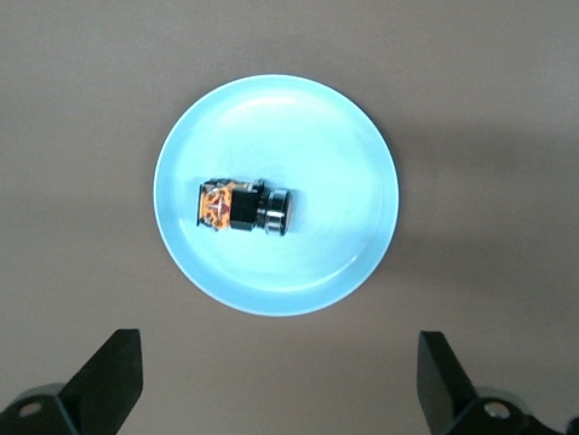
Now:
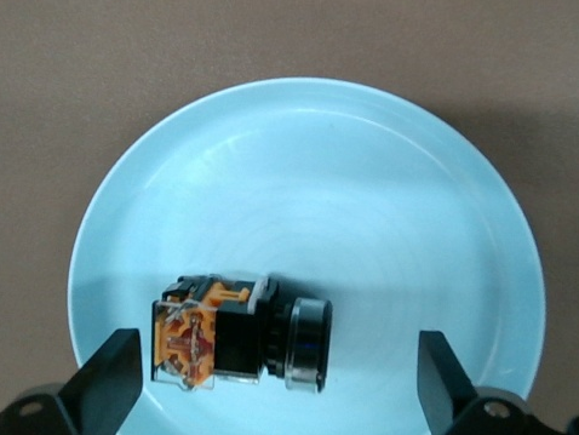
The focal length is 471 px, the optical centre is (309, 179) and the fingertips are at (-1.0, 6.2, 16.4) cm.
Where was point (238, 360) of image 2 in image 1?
[242, 215]
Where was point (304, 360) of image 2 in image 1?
[274, 218]
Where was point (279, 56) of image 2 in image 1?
[270, 62]
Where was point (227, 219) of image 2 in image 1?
[238, 148]
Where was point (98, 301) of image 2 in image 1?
[169, 188]
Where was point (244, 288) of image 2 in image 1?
[245, 183]
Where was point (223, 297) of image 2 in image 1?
[235, 186]
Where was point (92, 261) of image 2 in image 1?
[167, 167]
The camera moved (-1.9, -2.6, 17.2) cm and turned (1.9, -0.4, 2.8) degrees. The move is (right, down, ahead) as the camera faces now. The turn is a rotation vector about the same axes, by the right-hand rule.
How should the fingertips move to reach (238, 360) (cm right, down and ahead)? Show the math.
In image 1: (242, 215)
Lens distortion: small
Without the rotation = (242, 215) rotated by (-1.9, 0.4, -2.8) degrees = (247, 234)
Disparity in y = 234 - 360 = -126 px
Pixels from centre = 234 - 179 = 55 px
Depth = (focal length * move down - pixels from centre * move ahead) / disparity = (471 * (-2.6) - 55 * 17.2) / (-126) = (-1224.6 - 946) / (-126) = -2170.6 / (-126) = 17.2 cm
Right of the camera = (x - centre x) * depth / focal length = (238 - 309) * 17.2 / 471 = -2.6 cm
Down from the camera = (y - centre y) * depth / focal length = (360 - 179) * 17.2 / 471 = 6.6 cm
Offset = (right, down, depth) - fingertips = (-2.6, 6.6, 17.2) - (-1.0, 6.2, 16.4) = (-1.6, 0.4, 0.8) cm
Is that point where the fingertips would close? maybe
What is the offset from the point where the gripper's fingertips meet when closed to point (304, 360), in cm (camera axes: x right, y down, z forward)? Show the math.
In image 1: (274, 218)
Lens distortion: small
Without the rotation = (274, 218) rotated by (-1.9, 0.4, -2.8) degrees = (280, 235)
Disparity in y = 235 - 360 = -125 px
Pixels from centre = 235 - 179 = 56 px
Depth = (focal length * move down - pixels from centre * move ahead) / disparity = (471 * (-2.6) - 56 * 17.2) / (-125) = (-1224.6 - 963.2) / (-125) = -2187.8 / (-125) = 17.5 cm
Right of the camera = (x - centre x) * depth / focal length = (304 - 309) * 17.5 / 471 = -0.2 cm
Down from the camera = (y - centre y) * depth / focal length = (360 - 179) * 17.5 / 471 = 6.7 cm
Offset = (right, down, depth) - fingertips = (-0.2, 6.7, 17.5) - (-1.0, 6.2, 16.4) = (0.8, 0.5, 1.1) cm
Is that point where the fingertips would close? maybe
